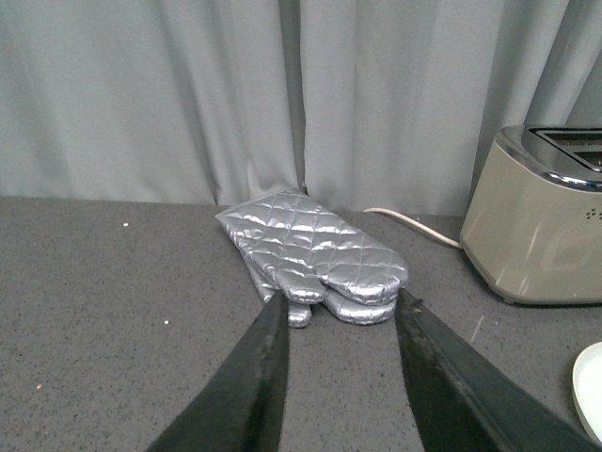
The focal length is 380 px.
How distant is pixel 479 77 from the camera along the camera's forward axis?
498 mm

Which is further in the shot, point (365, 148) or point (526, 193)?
point (365, 148)

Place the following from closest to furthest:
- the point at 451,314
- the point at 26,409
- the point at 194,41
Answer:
the point at 26,409 < the point at 451,314 < the point at 194,41

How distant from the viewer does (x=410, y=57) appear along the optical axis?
0.497 metres

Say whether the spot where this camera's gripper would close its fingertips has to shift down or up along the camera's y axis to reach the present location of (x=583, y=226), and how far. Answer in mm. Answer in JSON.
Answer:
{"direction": "up", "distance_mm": 24}

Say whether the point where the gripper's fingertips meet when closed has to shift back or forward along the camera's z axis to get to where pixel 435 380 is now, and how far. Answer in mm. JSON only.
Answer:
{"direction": "back", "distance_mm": 27}

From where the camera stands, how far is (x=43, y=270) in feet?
1.598

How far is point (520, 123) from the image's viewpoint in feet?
1.732

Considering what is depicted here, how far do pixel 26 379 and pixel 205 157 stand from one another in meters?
0.375

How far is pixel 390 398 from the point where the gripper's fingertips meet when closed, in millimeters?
303

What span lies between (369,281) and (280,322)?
1.172 feet

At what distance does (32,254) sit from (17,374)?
20.5 centimetres

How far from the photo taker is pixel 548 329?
43.9 centimetres

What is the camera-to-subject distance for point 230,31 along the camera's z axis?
487mm

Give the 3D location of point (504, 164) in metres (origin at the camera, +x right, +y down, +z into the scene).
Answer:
(0.237, -0.078, 0.434)

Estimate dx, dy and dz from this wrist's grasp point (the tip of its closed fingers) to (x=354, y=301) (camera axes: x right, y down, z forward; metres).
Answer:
(0.052, 0.063, 0.333)

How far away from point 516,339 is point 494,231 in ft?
0.422

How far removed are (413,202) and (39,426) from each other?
0.560 m

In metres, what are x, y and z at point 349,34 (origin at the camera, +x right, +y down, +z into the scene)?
(0.062, -0.250, 0.473)

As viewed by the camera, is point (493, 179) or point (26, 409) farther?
point (493, 179)

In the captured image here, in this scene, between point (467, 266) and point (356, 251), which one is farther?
point (467, 266)

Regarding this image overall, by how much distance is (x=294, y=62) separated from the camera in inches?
20.39

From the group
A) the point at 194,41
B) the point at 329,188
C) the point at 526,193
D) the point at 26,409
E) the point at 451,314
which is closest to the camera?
the point at 26,409

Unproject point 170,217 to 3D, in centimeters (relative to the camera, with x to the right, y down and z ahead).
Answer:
(-20.9, -2.4, 60.3)

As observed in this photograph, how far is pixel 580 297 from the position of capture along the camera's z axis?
17.44 inches

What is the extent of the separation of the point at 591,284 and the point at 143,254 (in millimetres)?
564

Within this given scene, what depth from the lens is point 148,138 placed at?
576 millimetres
